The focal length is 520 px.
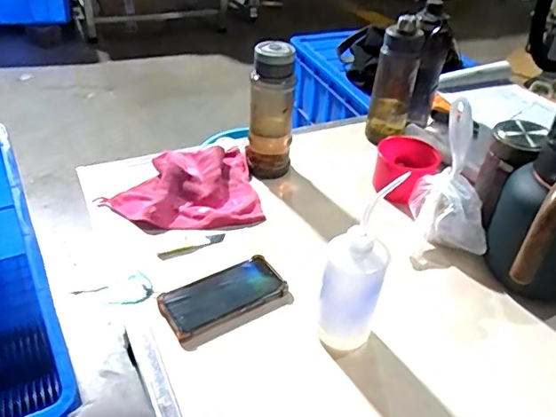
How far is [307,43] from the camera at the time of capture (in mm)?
1716

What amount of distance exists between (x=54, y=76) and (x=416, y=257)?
1.92m

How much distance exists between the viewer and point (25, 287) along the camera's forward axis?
1.19 meters

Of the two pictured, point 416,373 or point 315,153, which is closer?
point 416,373

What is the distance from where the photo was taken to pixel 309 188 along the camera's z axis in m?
0.90

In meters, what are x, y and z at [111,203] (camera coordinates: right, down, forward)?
(-0.263, -0.008, 0.813)

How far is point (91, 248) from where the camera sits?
1.43 metres

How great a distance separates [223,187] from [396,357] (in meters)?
0.40

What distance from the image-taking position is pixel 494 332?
0.67m

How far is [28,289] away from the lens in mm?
1196

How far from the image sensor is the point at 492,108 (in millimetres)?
1067

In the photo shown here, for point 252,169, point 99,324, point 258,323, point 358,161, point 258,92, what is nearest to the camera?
point 258,323

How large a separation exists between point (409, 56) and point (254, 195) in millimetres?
380

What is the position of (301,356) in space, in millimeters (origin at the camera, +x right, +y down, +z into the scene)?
(29, 180, 626)

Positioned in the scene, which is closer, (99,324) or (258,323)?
(258,323)

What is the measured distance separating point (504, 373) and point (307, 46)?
132.7 cm

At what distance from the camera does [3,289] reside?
1186 millimetres

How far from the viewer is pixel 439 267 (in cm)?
75.7

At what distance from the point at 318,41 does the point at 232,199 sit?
1.04 m

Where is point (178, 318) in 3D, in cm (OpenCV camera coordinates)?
(-13.9, 15.6, 72.5)

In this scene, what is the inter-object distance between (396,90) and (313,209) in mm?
291

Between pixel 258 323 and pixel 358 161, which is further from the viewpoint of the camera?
pixel 358 161

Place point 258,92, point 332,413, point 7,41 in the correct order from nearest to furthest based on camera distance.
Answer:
1. point 332,413
2. point 258,92
3. point 7,41
